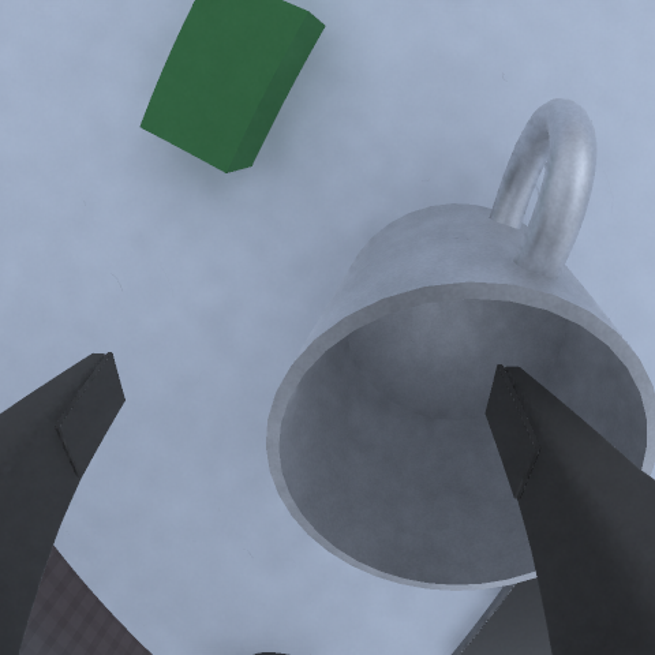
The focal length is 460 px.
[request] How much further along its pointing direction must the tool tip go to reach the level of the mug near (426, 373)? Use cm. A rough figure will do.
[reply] 5
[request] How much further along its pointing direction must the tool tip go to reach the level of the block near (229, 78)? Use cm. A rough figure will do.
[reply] 5
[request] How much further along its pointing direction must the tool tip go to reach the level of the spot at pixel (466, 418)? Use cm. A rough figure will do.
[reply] 4
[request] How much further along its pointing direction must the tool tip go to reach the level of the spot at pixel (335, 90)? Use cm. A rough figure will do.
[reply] 7
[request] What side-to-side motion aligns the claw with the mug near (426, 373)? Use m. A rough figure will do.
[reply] right 0.04
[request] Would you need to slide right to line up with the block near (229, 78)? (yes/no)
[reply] No.
